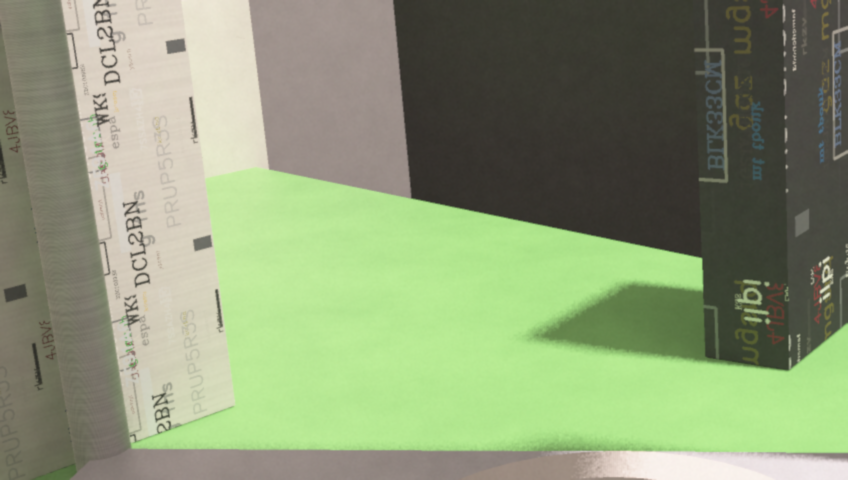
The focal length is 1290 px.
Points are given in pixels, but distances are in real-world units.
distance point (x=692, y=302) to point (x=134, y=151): 11.3 inches
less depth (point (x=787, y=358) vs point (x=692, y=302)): Point (x=787, y=358)
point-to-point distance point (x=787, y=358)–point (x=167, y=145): 10.6 inches
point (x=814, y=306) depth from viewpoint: 21.9 inches
